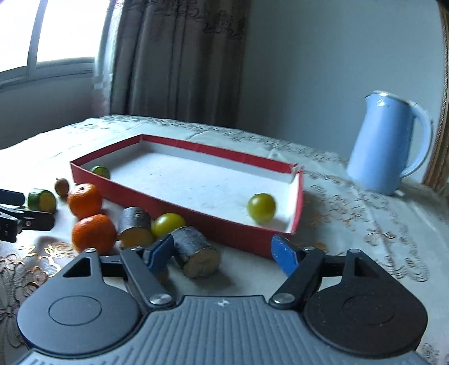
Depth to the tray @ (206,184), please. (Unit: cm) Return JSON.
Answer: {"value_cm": 31.5}
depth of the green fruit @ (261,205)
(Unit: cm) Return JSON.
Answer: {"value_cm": 22.8}
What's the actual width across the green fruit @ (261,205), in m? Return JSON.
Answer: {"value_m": 0.032}
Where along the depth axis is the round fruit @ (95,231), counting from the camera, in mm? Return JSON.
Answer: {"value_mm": 146}
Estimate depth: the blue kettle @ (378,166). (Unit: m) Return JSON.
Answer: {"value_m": 0.378}
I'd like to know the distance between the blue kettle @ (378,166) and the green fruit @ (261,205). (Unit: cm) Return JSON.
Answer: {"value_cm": 34.8}
